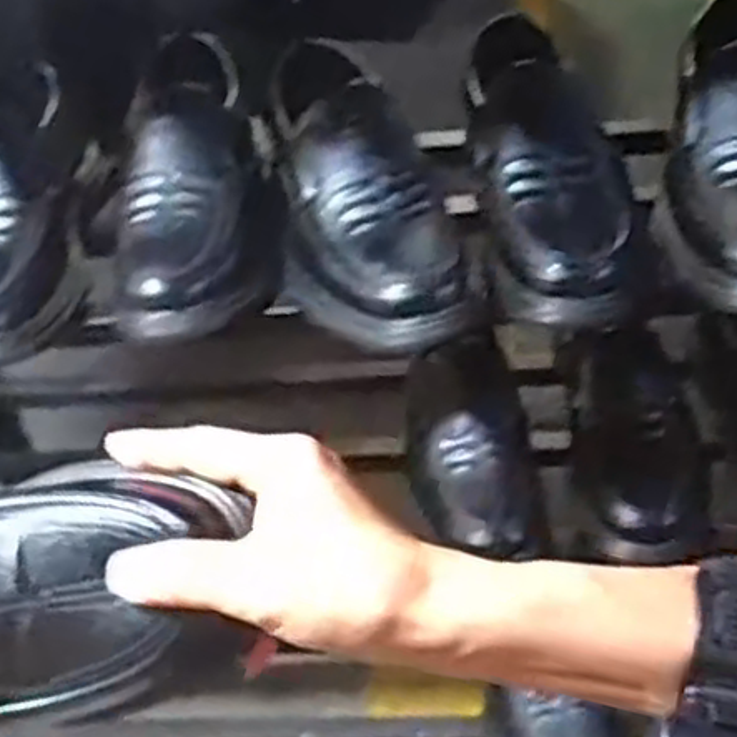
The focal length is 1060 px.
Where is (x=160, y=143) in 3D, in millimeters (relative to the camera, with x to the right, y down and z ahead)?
(-127, -138, 648)

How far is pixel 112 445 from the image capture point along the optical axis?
0.412 meters

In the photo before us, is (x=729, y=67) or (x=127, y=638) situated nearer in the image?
(x=127, y=638)

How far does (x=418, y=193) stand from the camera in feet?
1.969

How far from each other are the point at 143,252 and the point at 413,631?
324 millimetres

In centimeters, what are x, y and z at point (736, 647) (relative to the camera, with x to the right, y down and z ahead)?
(12.5, 9.5, 35.8)

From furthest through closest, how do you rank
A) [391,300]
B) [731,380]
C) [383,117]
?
[731,380] → [383,117] → [391,300]

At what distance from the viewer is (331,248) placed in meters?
0.590

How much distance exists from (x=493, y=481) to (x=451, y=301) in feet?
0.694

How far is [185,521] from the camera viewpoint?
1.253ft

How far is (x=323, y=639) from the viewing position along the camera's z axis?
35.8 cm

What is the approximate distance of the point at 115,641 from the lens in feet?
1.284

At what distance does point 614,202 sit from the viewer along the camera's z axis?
1.859 ft

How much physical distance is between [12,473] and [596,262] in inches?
23.71

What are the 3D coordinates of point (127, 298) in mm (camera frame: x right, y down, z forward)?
(-136, -40, 606)

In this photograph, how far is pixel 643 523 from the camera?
70.2 centimetres

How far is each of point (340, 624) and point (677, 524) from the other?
41.2 centimetres

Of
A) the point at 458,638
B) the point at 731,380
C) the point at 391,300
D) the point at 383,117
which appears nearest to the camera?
the point at 458,638

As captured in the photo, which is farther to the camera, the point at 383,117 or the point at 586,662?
the point at 383,117

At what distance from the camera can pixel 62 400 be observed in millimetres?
998

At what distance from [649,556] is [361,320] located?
11.03 inches

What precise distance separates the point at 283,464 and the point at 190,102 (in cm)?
36.3
